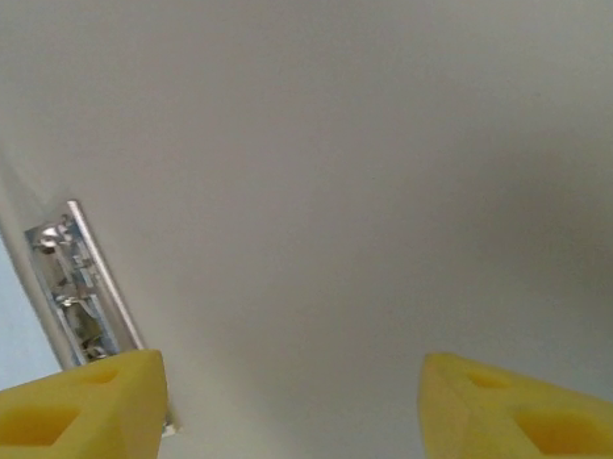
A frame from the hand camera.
[request] whats the distance to the clip seen at 78,289 from the gripper fingers
Roughly is fine.
[reply] 148 millimeters.
